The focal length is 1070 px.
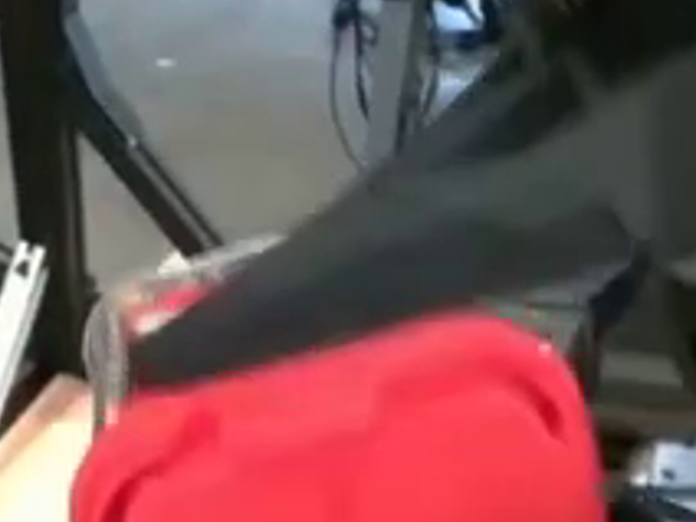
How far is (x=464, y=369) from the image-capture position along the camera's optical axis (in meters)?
0.094

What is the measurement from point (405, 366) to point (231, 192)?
232.1 cm

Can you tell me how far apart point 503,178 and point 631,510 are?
0.035 meters

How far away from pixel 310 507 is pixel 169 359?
0.98 inches

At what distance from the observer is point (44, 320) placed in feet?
2.323

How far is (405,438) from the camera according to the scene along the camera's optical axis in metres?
0.092

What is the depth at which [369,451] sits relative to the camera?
0.092 metres

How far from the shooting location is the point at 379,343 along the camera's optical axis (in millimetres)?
99

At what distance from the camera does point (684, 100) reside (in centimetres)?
10.8

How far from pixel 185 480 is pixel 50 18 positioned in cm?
54.0

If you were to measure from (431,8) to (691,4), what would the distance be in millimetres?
1635

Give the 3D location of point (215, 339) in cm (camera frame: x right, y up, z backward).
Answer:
(-1.4, -0.8, -10.8)

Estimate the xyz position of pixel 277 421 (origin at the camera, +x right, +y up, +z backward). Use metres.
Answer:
(-0.006, -0.014, -0.092)

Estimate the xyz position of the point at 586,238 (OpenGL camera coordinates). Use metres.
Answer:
(0.023, 0.002, -0.111)

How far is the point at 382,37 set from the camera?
5.683 ft

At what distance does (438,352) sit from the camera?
0.096 m

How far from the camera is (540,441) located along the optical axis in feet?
0.308

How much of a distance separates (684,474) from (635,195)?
0.585 meters

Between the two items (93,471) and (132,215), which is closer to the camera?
(93,471)
